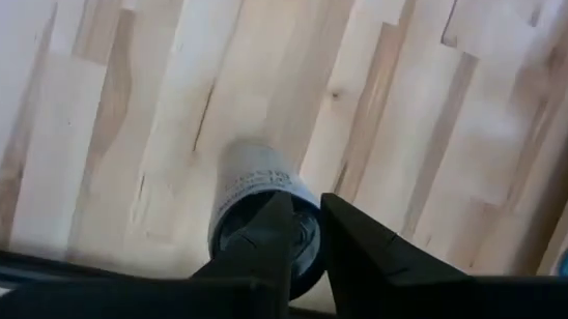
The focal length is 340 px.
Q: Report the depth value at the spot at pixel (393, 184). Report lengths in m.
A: 0.320 m.
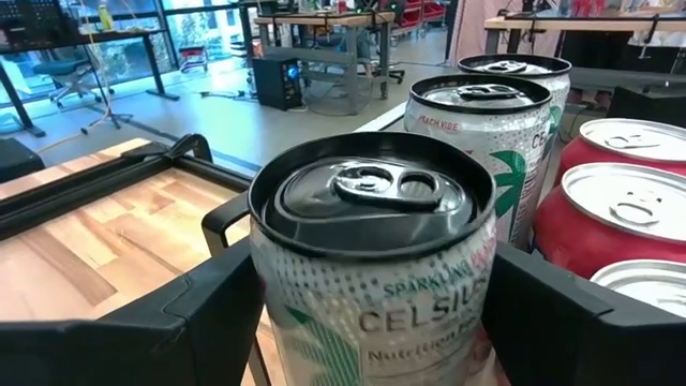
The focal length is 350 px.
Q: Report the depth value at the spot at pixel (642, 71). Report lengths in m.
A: 2.041 m.
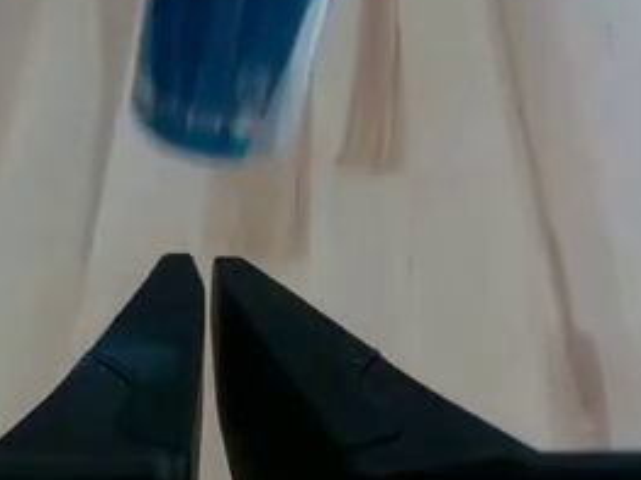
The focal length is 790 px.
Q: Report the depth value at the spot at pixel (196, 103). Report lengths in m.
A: 0.217 m.
